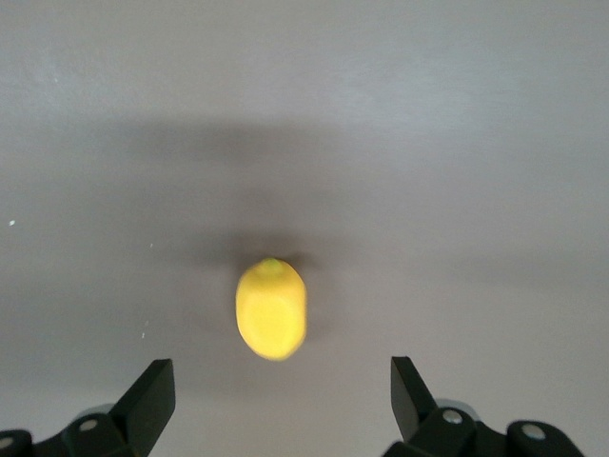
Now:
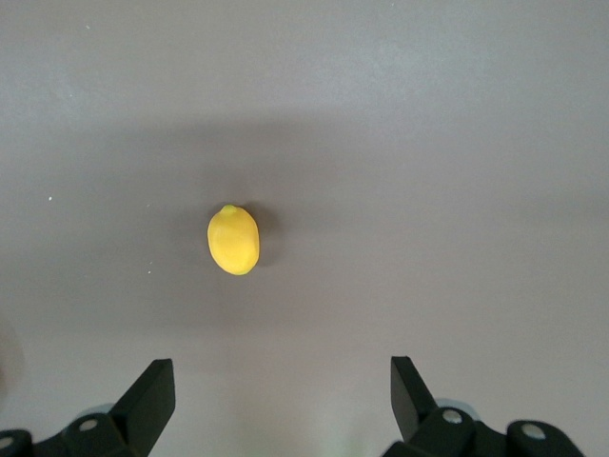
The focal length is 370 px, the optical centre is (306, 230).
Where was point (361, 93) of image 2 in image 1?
[478, 116]
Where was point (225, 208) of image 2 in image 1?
[265, 263]
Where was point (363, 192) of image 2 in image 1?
[459, 254]
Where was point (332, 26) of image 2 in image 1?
[452, 14]
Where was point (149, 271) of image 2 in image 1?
[144, 333]
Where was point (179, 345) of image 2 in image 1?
[174, 430]
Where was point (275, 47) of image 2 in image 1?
[364, 37]
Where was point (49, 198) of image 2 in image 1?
[12, 221]
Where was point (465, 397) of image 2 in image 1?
out of view
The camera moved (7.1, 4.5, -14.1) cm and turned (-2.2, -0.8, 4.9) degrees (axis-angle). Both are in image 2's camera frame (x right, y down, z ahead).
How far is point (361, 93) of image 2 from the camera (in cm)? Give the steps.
Same point in image 1: (478, 116)
Lens distortion: small
Without the rotation = (478, 116) rotated by (2.2, 0.8, -4.9) degrees = (475, 85)
Parallax in x = 475 - 361 = 114 px
Pixels from centre = 475 - 306 = 169 px
Depth = (focal length · move right - pixels from centre · move ahead) / parallax = (370 · 7.1 - 169 · (-14.1)) / 114 = (2627 - (-2382.9)) / 114 = 5009.9 / 114 = 43.9 cm
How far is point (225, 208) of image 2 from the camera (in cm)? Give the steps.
Same point in image 1: (265, 263)
Lens distortion: small
Without the rotation = (265, 263) rotated by (2.2, 0.8, -4.9) degrees = (273, 252)
Parallax in x = 273 - 225 = 48 px
Pixels from centre = 273 - 306 = -33 px
Depth = (focal length · move right - pixels from centre · move ahead) / parallax = (370 · 7.1 - (-33) · (-14.1)) / 48 = (2627 - 465.3) / 48 = 2161.7 / 48 = 45.0 cm
